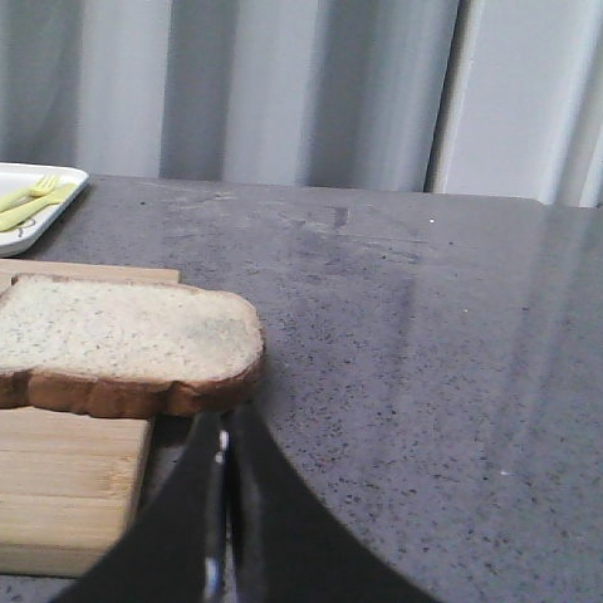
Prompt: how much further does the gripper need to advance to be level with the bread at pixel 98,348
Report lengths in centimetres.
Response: 15.3 cm

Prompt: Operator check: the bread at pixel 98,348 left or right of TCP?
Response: left

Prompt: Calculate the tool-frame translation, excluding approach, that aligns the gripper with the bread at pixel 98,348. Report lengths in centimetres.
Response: left by 6.0 cm and down by 5.3 cm

